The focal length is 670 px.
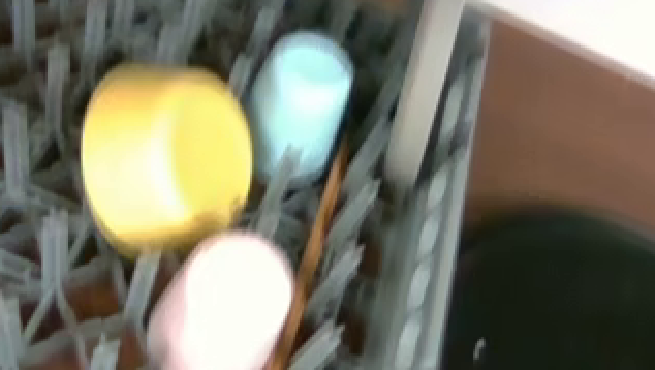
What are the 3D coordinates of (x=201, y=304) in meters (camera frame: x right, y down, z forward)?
(-0.063, 0.060, 0.331)

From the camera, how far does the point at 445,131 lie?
20.01 inches

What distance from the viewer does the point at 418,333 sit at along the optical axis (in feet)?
1.342

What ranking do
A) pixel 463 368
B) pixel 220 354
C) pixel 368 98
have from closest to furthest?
pixel 220 354 < pixel 463 368 < pixel 368 98

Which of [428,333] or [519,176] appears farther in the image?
[519,176]

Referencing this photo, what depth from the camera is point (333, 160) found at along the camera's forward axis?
0.520 metres

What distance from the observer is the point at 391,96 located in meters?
0.502

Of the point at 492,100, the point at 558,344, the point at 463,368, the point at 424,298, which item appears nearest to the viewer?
the point at 424,298

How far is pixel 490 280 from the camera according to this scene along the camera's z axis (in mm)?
534

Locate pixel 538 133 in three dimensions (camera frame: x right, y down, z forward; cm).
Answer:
(19.9, -4.9, 65.1)

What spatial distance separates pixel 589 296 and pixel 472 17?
9.69 inches

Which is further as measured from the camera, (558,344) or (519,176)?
(519,176)

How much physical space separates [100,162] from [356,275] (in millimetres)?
202

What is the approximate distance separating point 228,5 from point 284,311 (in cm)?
33.5

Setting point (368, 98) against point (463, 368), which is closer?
point (463, 368)

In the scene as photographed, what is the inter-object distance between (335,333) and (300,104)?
146mm

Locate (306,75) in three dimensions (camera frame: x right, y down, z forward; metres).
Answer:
(-0.014, -0.071, 0.433)

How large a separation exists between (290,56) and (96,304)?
20.2cm

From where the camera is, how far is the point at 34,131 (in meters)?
0.452

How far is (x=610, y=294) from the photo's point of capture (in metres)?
0.567

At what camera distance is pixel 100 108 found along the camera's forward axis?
36.8cm

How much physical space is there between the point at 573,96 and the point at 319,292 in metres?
0.400

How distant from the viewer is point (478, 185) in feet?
1.927
